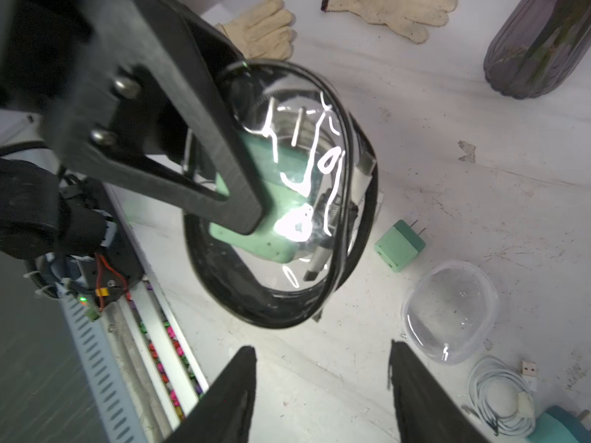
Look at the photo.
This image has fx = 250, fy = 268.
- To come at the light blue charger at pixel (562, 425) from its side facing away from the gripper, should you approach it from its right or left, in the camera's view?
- Right.
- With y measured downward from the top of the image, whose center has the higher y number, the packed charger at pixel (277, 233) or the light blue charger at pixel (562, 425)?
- The light blue charger.
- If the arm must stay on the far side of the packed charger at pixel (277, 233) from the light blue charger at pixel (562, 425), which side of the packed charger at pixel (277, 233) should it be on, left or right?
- Left.
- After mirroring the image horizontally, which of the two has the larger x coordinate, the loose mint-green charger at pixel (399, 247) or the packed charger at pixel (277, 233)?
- The packed charger.
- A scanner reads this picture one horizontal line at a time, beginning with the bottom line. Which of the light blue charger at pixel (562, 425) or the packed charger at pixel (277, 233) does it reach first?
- The light blue charger.
